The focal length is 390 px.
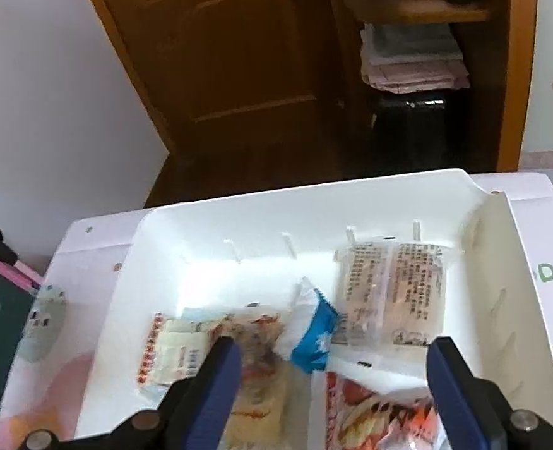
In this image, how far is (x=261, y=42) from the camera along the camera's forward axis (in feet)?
4.28

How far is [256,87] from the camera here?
1451 millimetres

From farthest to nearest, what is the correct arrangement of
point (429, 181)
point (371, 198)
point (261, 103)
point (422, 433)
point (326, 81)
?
point (261, 103), point (326, 81), point (371, 198), point (429, 181), point (422, 433)

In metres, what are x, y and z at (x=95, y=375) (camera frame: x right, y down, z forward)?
(-0.142, 0.111, 0.257)

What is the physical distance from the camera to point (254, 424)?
10.09 inches

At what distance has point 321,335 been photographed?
273 millimetres

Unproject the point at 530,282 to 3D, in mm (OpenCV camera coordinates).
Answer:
(157, 35, 201)

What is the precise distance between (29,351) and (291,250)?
0.38 m

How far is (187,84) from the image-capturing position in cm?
147.9

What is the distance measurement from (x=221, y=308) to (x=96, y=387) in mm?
149

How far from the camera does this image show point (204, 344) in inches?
11.64

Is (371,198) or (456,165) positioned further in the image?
(456,165)

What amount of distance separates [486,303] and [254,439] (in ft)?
0.70

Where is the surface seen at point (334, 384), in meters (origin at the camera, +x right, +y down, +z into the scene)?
(0.039, 0.113, 0.254)

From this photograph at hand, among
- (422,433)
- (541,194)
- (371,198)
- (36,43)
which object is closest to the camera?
(422,433)

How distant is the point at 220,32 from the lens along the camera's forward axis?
1.29 meters

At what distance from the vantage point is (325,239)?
1.166 ft

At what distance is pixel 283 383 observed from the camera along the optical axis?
0.27 metres

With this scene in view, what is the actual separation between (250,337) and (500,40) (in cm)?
70.4

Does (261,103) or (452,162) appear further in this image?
(261,103)

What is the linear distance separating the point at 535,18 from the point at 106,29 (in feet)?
4.71

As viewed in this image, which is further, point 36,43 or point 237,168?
point 237,168

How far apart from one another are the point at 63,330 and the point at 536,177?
59.0 cm
